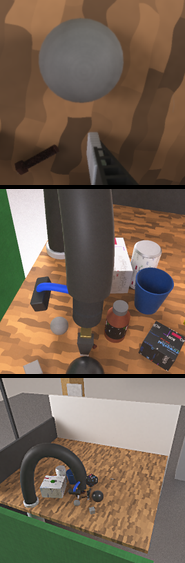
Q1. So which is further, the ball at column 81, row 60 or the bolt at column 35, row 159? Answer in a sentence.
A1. In terms of distance to the camera, between the ball at column 81, row 60 and the bolt at column 35, row 159 the larger belongs to the bolt.

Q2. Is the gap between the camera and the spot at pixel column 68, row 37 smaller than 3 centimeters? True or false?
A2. False.

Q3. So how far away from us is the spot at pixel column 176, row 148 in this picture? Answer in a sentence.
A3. The z-distance from the camera to the spot at pixel column 176, row 148 is 15.2 centimeters.

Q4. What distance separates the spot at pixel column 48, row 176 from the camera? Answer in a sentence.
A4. From the lens, the spot at pixel column 48, row 176 is about 14.9 centimeters away.

